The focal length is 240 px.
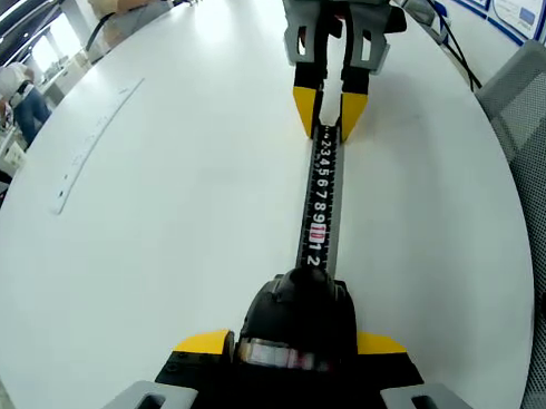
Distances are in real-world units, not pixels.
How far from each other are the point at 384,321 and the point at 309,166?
140 mm

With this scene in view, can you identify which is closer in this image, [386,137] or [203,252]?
[203,252]

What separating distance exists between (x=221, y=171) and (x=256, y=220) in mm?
65

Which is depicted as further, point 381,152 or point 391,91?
point 391,91

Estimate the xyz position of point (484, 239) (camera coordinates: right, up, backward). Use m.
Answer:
(0.185, -0.026, -0.144)

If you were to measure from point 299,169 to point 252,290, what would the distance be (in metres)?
0.11

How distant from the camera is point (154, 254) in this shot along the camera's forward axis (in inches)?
7.40

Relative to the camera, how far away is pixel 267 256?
0.564ft

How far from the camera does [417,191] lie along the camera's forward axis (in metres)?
0.18

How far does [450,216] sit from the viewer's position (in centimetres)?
16.0

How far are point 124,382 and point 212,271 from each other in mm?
142

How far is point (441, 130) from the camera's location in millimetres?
204

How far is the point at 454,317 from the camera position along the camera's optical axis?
0.404ft

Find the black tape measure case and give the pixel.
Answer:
[293,348]

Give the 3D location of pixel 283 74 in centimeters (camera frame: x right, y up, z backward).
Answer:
(1.0, 17.7, -28.5)

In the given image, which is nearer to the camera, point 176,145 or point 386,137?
point 386,137

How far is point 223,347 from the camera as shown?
85mm

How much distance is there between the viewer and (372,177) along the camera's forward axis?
0.19m

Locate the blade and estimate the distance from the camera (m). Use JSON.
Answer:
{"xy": [319, 202], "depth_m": 0.178}
